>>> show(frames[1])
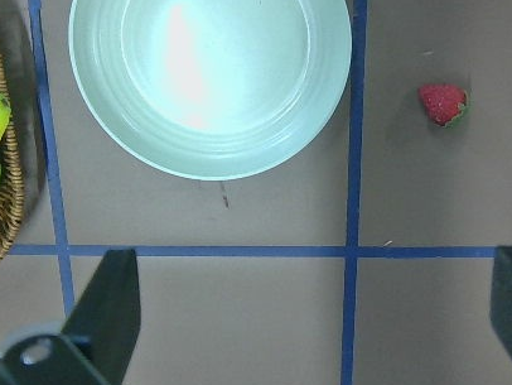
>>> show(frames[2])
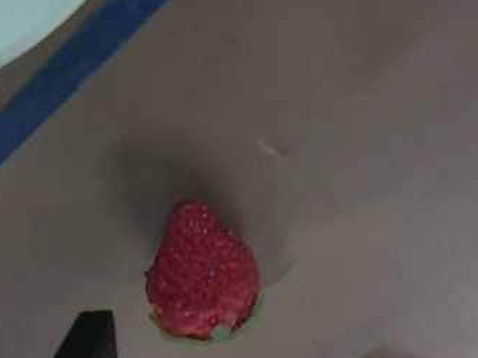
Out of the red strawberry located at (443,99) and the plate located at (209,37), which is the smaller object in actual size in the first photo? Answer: red strawberry
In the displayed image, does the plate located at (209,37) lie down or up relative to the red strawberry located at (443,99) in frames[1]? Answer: up
